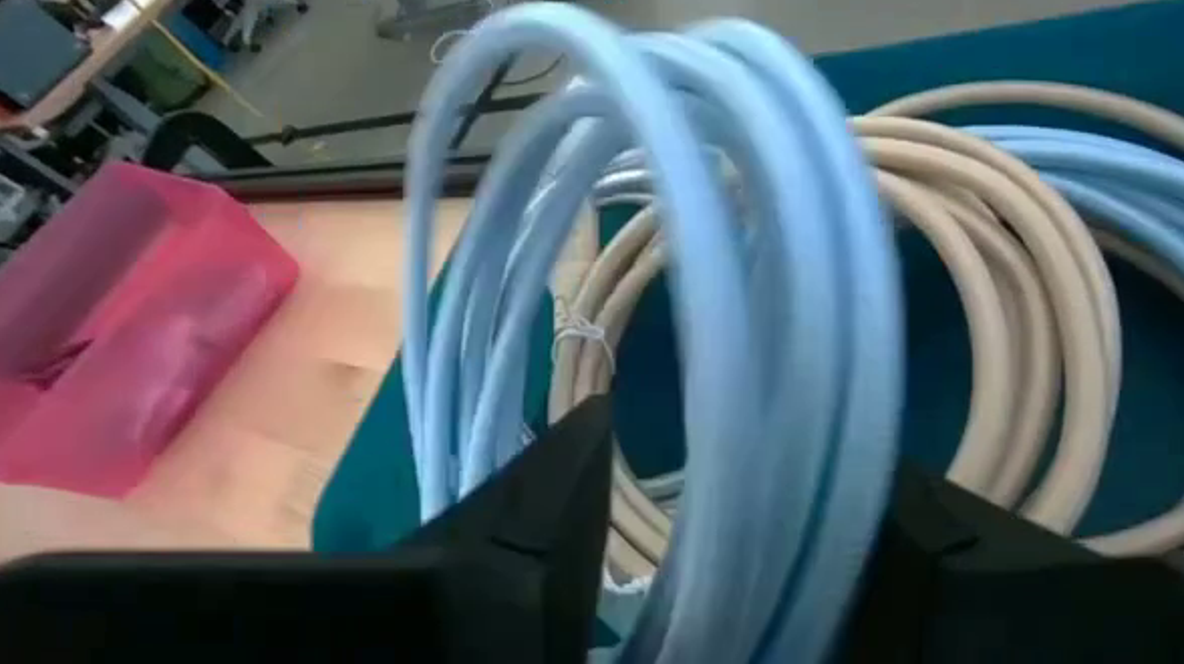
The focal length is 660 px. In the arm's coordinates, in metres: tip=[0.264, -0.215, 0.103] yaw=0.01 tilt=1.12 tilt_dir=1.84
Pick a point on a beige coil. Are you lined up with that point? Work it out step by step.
Beige coil: at (1023, 242)
Where the gripper would land if lowered straight down: (850, 606)
Gap right in the picture ≈ 0.068 m
Gap up in the picture ≈ 0.050 m
Picture right, in the arm's axes = (cos(yaw), sin(yaw)) = (cos(0.01), sin(0.01)) = (1.000, 0.010)
Picture up, in the arm's axes = (-sin(yaw), cos(yaw)) = (-0.010, 1.000)
Move = gap right × picture right + gap up × picture up = 0.068 × (1.000, 0.010) + 0.050 × (-0.010, 1.000) = (0.068, 0.051) m
New position = tip + move = (0.264, -0.215) + (0.068, 0.051) = (0.332, -0.164) m
Distance to move = √(0.068² + 0.051²) = 0.085 m
Lined up (within 0.02 m)? 0.085 ≥ 0.02, so no
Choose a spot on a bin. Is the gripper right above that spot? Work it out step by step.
Bin: at (1104, 61)
Where the gripper would land if lowered straight down: (850, 606)
Gap right in the picture ≈ 0.105 m
Gap up in the picture ≈ 0.103 m
Picture right, in the arm's axes = (cos(yaw), sin(yaw)) = (cos(0.01), sin(0.01)) = (1.000, 0.010)
Picture up, in the arm's axes = (-sin(yaw), cos(yaw)) = (-0.010, 1.000)
Move = gap right × picture right + gap up × picture up = 0.105 × (1.000, 0.010) + 0.103 × (-0.010, 1.000) = (0.104, 0.104) m
New position = tip + move = (0.264, -0.215) + (0.104, 0.104) = (0.368, -0.111) m
Distance to move = √(0.104² + 0.104²) = 0.147 m
Lined up (within 0.02 m)? 0.147 ≥ 0.02, so no
